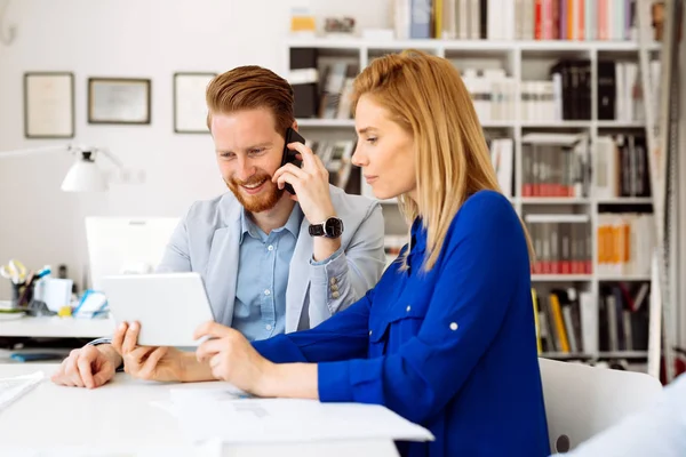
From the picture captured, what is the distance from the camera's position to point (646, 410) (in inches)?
24.3

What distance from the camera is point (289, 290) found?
169 cm

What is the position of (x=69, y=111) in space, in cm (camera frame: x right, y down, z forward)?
(-163, -70, 441)

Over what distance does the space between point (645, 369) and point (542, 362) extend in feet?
10.4

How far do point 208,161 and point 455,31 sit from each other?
1623mm

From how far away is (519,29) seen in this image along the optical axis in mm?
4113

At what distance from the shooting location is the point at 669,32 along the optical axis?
4.05 metres

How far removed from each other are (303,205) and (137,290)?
0.53m

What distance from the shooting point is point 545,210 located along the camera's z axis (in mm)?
4391

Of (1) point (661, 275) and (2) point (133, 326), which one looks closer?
(2) point (133, 326)

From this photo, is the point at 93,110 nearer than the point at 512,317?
No

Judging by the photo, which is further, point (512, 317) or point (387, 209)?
point (387, 209)

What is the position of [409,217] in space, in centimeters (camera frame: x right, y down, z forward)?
(13, -2, 144)

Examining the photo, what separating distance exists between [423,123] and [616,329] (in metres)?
3.30

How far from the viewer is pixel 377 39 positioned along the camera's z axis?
161 inches

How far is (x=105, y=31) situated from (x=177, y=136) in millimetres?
748

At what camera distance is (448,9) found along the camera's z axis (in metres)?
4.09

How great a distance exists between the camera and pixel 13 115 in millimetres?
4402

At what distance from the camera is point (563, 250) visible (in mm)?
4105

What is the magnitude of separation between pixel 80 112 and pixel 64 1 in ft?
2.16

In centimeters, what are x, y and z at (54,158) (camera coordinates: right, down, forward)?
(-172, -42, 442)
